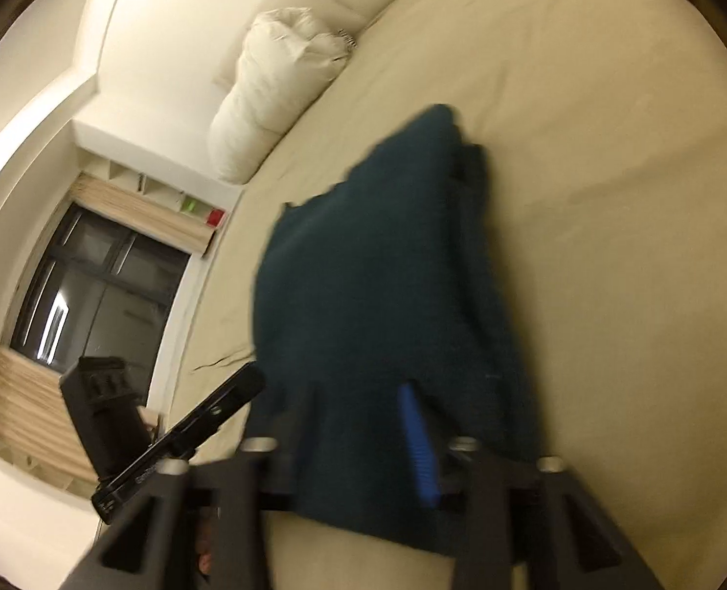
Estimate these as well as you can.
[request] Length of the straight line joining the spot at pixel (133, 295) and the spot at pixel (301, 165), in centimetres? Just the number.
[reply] 249.8
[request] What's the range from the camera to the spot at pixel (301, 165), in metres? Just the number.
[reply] 0.607
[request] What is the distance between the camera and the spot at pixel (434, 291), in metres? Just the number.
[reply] 0.137
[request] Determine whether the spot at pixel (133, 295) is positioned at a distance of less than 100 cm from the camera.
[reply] no
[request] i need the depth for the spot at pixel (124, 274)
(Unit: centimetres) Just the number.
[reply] 210.9
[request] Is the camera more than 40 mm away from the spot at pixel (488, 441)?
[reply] yes
